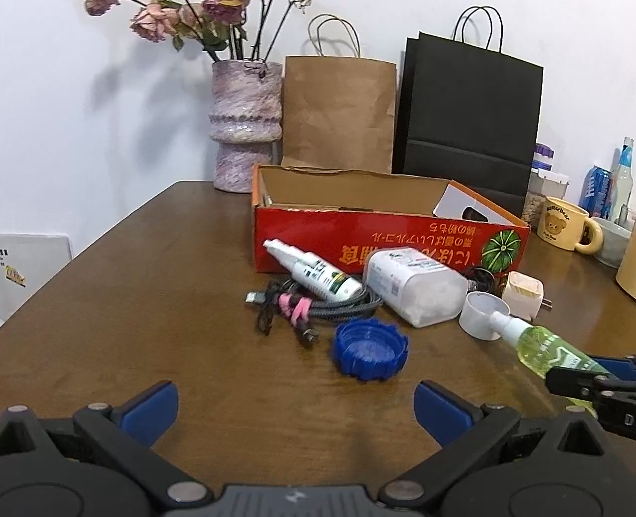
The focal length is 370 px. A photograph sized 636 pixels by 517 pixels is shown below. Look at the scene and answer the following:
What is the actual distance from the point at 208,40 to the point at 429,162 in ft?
1.422

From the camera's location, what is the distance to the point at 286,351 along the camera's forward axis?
10.58 inches

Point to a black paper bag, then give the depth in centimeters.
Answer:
(468,120), 58.7 centimeters

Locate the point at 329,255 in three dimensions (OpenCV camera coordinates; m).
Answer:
(0.012, -0.003, 0.380)

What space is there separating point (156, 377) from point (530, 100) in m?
0.710

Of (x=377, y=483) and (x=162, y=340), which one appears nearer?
(x=377, y=483)

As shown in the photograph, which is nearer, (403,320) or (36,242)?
(403,320)

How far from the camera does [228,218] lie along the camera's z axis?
0.523 m

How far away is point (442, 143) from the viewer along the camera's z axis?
60.6 centimetres

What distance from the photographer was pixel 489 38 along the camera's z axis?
24.10 inches

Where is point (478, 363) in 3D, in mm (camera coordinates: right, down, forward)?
(131, 82, 273)

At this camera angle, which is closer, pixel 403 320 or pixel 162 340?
pixel 162 340

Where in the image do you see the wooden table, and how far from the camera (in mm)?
(150,308), 299 mm

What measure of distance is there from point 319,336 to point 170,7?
53.4cm

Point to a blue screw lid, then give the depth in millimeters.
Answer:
(370, 351), 259 millimeters

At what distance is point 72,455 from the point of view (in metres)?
0.072

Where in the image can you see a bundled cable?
(299,308)

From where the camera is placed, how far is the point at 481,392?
0.792 feet

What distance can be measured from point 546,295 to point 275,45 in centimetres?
63.3

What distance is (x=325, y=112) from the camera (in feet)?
2.094

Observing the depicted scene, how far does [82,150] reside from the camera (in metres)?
0.721

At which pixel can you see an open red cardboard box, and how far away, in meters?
[379,244], 0.381 meters

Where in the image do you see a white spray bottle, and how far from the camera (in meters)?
(314, 269), 0.323 meters
